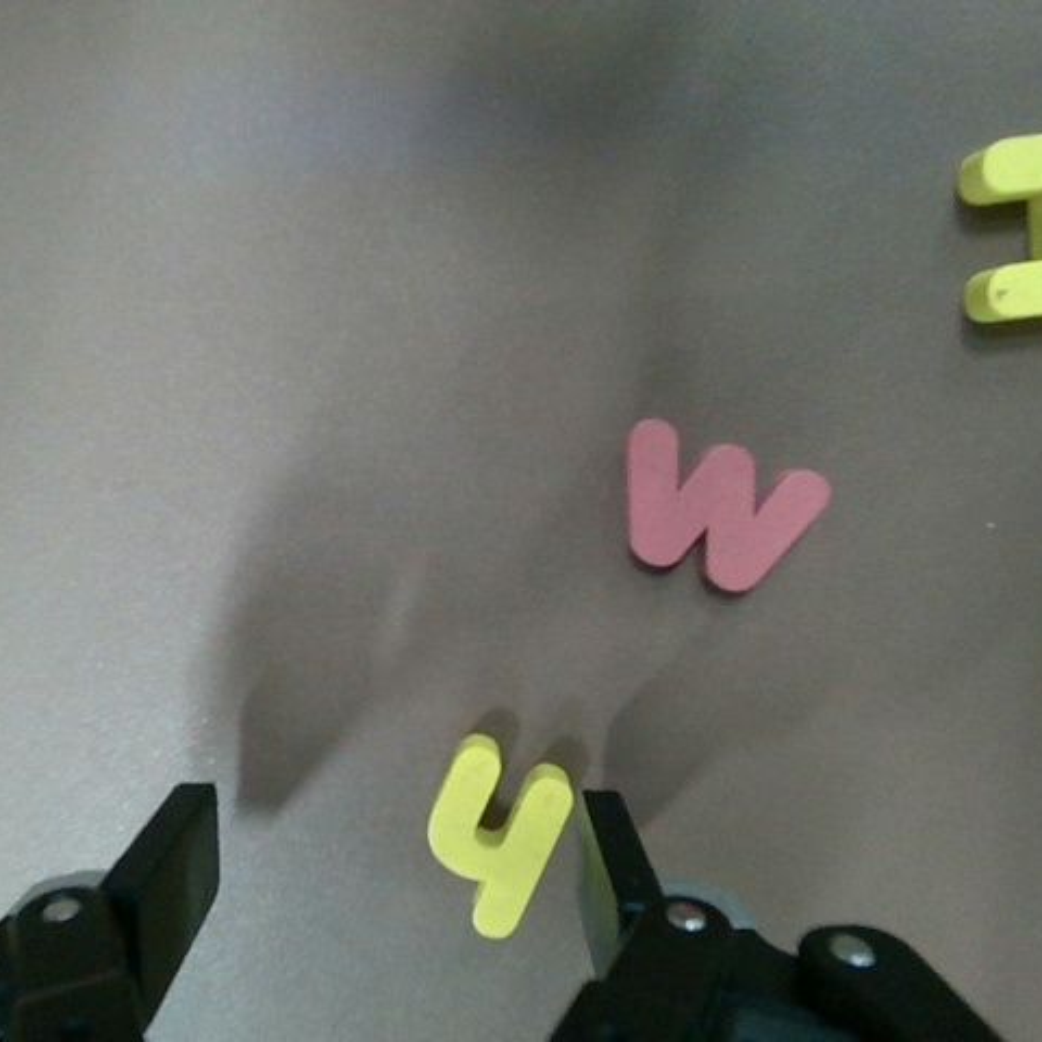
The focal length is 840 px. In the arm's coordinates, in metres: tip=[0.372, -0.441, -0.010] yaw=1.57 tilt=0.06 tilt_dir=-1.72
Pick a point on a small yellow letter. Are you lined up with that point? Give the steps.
Small yellow letter: at (509, 856)
Going straight down, the gripper lands at: (396, 848)
Gap right in the picture ≈ 0.022 m
Gap up in the picture ≈ 0.002 m
Picture right, in the arm's axes = (cos(yaw), sin(yaw)) = (cos(1.57), sin(1.57)) = (0.001, 1.000)
Picture up, in the arm's axes = (-sin(yaw), cos(yaw)) = (-1.000, 0.001)
Move = gap right × picture right + gap up × picture up = 0.022 × (0.001, 1.000) + 0.002 × (-1.000, 0.001) = (-0.002, 0.022) m
New position = tip + move = (0.372, -0.441) + (-0.002, 0.022) = (0.370, -0.419) m
Distance to move = √((-0.002)² + 0.022²) = 0.022 m
Lined up (within 0.02 m)? 0.022 ≥ 0.02, so no
